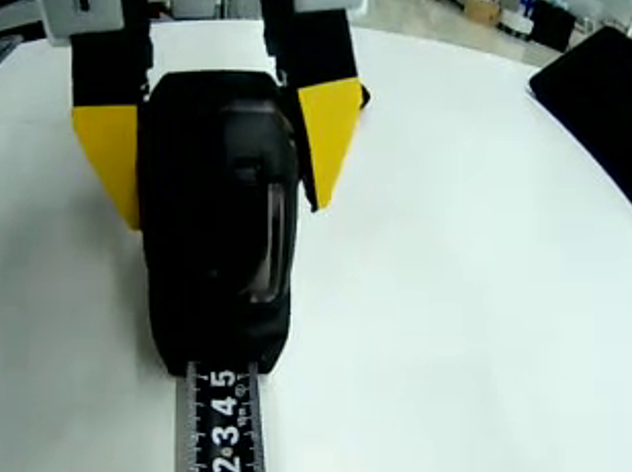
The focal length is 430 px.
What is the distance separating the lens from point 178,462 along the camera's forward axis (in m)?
0.119

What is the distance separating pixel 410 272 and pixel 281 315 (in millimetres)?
87

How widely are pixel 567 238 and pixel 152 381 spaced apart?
0.835 ft

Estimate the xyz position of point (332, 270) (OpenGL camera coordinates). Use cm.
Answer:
(0.7, -1.5, -19.0)

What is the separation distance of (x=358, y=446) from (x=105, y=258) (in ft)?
0.428

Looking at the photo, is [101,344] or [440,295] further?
[440,295]

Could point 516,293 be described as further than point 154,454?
Yes

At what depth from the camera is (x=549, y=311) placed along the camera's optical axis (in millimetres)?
200

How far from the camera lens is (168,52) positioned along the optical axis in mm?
348

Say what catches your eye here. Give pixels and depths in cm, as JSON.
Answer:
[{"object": "blade", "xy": [226, 432], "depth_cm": 11.7}]

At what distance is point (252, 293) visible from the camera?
11.8 centimetres

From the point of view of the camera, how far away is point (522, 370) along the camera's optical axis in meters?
0.172

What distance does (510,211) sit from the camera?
0.253 m

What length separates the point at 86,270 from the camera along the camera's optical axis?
0.166m

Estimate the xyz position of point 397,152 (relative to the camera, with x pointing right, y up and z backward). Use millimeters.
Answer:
(53, 54, -272)

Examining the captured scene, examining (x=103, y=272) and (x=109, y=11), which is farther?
(x=103, y=272)

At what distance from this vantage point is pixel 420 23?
3.349 m

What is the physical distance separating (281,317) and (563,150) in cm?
34.0
